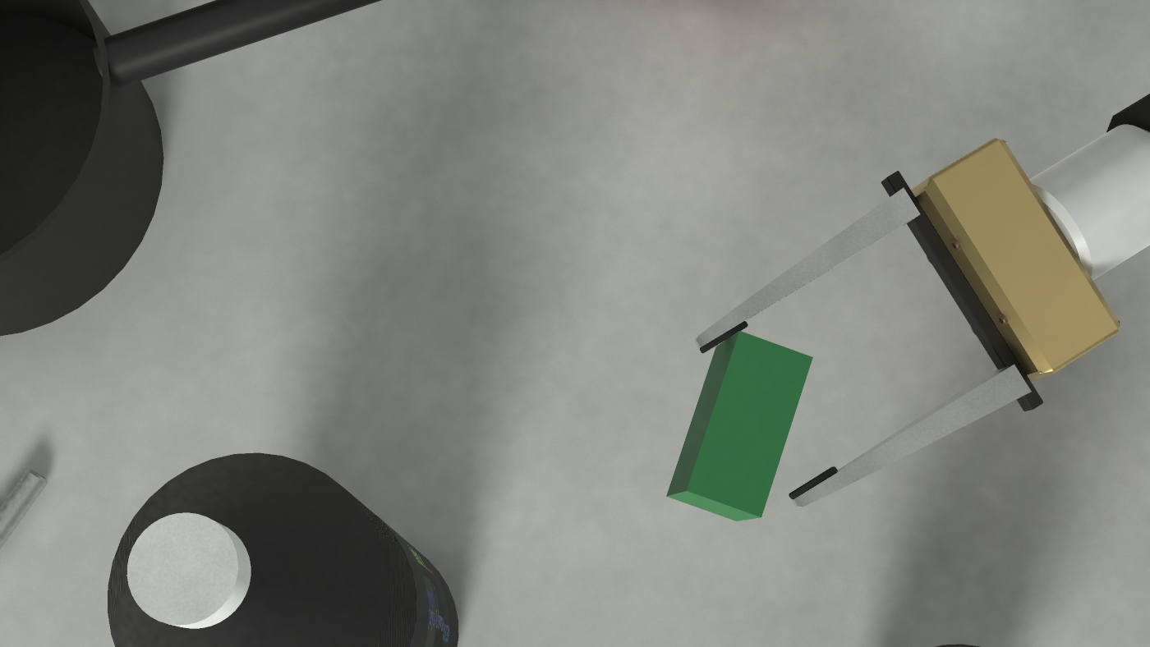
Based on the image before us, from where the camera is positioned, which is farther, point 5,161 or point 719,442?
point 5,161

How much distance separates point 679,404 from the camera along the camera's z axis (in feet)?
2.54

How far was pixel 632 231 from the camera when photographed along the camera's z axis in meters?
0.80

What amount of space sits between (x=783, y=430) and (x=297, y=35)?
0.34 meters

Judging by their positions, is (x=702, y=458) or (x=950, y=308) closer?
(x=702, y=458)

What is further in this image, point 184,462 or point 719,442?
point 184,462

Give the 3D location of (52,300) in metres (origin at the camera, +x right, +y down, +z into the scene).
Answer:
(-0.238, -0.010, 0.769)

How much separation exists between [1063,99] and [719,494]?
0.31 meters

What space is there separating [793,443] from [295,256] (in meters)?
0.25

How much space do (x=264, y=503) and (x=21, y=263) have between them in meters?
0.27

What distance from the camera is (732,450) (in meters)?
0.62

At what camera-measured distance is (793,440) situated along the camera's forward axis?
76.9cm

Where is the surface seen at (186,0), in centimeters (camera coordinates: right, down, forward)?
(-19.1, -15.9, 82.9)

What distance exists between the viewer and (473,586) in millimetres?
758

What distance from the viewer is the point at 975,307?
0.66 m

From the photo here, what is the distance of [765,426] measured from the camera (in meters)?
0.63

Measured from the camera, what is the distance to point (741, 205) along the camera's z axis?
0.80 metres
